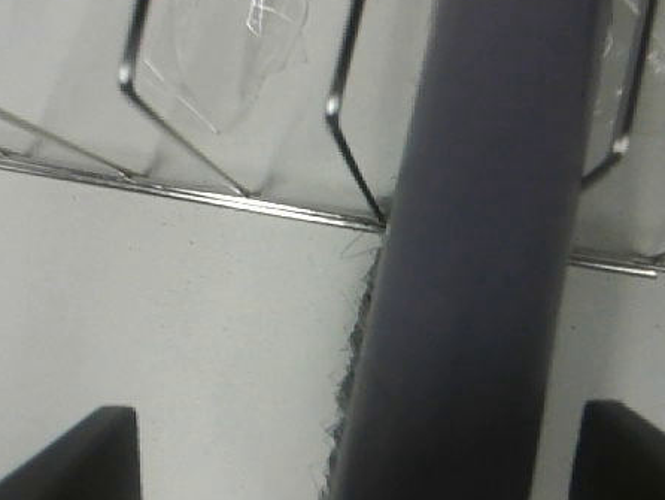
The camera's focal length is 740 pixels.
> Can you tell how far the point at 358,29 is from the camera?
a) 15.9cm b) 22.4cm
b
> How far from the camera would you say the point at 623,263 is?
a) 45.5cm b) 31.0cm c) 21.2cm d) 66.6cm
c
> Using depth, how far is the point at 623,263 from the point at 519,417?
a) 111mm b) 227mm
a
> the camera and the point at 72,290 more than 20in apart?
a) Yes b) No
b
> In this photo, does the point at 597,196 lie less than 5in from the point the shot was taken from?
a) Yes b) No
b
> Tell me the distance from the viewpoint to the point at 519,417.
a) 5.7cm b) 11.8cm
b
